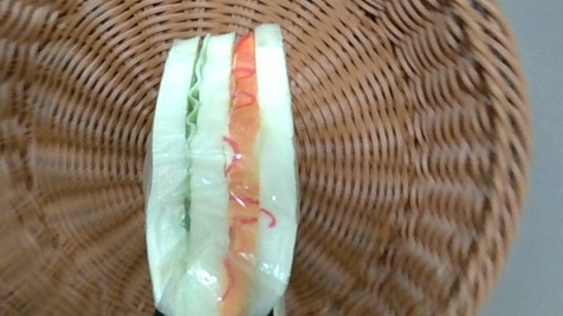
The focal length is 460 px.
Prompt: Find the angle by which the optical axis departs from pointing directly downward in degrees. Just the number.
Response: 10

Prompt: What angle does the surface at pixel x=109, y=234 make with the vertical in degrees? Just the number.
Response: 84

